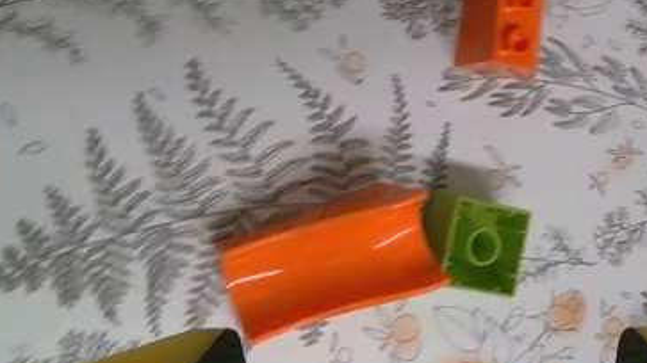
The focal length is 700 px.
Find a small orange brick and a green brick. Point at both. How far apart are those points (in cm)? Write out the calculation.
Small orange brick: pixel (499, 22), depth ≈ 24.4 cm
Green brick: pixel (483, 242), depth ≈ 24.9 cm
Offset across the image ≈ 7.9 cm
Depth offset = 24.9 - 24.4 = 0.5 cm
Total distance = √(offset across the image² + depth offset²) = √(7.9² + 0.5²) = 7.9 cm
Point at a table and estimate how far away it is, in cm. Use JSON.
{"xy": [109, 34], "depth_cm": 21.8}
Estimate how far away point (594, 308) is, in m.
0.293
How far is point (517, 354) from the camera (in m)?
0.277
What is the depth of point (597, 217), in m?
0.295
